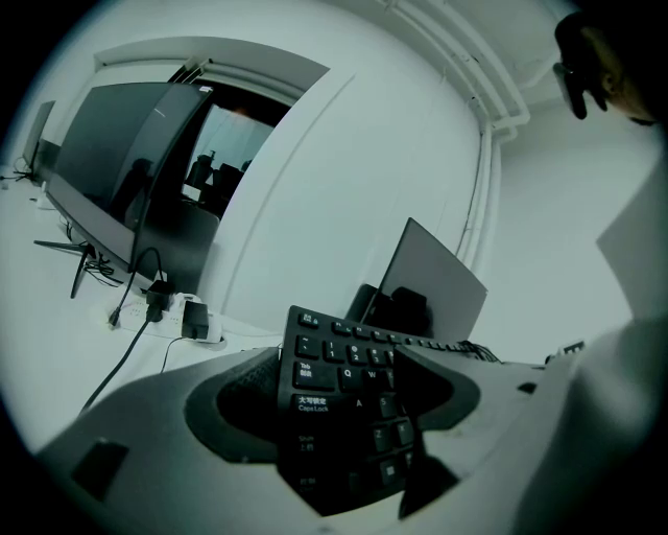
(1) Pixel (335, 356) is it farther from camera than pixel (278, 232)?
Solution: No.
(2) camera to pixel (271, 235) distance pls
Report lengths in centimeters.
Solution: 48.6cm.
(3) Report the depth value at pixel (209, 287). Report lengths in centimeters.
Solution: 42.3cm.
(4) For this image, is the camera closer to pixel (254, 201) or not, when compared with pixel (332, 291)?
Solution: Yes.
